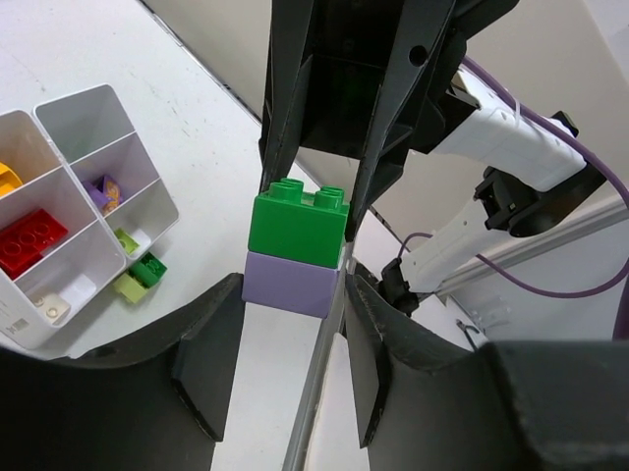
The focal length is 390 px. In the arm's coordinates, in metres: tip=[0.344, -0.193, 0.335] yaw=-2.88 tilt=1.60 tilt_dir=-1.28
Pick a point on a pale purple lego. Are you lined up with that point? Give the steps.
Pale purple lego: pixel (287, 285)
Spot straight below the gripper: (46, 440)
Gap right in the image ≈ -0.010 m, after correcting for the viewing angle (in raw pixels, the point is right of the landing spot)
Gap up in the image ≈ -0.011 m, after correcting for the viewing angle (in raw pixels, the point is above the landing spot)
Image right, in the arm's axes = (cos(yaw), sin(yaw)) = (cos(-2.88), sin(-2.88)) = (-0.966, -0.259)
Image up, in the arm's axes = (-sin(yaw), cos(yaw)) = (0.259, -0.966)
Move = gap right × image right + gap up × image up = -0.010 × (-0.966, -0.259) + (-0.011) × (0.259, -0.966) = (0.007, 0.013) m
Target = tip + move = (0.344, -0.193) + (0.007, 0.013) = (0.351, -0.180) m
Length of the move = √(0.007² + 0.013²) = 0.015 m
Lined up (within 0.02 m)? 0.015 < 0.02, so yes
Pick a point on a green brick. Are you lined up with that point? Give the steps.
Green brick: pixel (298, 226)
Spot straight below the gripper: (46, 440)
Gap right in the image ≈ -0.018 m, after correcting for the viewing angle (in raw pixels, the point is right of the landing spot)
Gap up in the image ≈ 0.002 m
Image right, in the arm's axes = (cos(yaw), sin(yaw)) = (cos(-2.88), sin(-2.88)) = (-0.966, -0.259)
Image up, in the arm's axes = (-sin(yaw), cos(yaw)) = (0.259, -0.966)
Move = gap right × image right + gap up × image up = -0.018 × (-0.966, -0.259) + 0.002 × (0.259, -0.966) = (0.018, 0.003) m
Target = tip + move = (0.344, -0.193) + (0.018, 0.003) = (0.362, -0.190) m
Length of the move = √(0.018² + 0.003²) = 0.018 m
Lined up (within 0.02 m)? 0.018 < 0.02, so yes
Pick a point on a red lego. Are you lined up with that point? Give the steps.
Red lego: pixel (37, 231)
Spot straight below the gripper: (46, 440)
Gap right in the image ≈ -0.087 m
Gap up in the image ≈ 0.157 m
Image right, in the arm's axes = (cos(yaw), sin(yaw)) = (cos(-2.88), sin(-2.88)) = (-0.966, -0.259)
Image up, in the arm's axes = (-sin(yaw), cos(yaw)) = (0.259, -0.966)
Move = gap right × image right + gap up × image up = -0.087 × (-0.966, -0.259) + 0.157 × (0.259, -0.966) = (0.125, -0.129) m
Target = tip + move = (0.344, -0.193) + (0.125, -0.129) = (0.469, -0.322) m
Length of the move = √(0.125² + (-0.129)²) = 0.180 m
Lined up (within 0.02 m)? 0.180 ≥ 0.02, so no
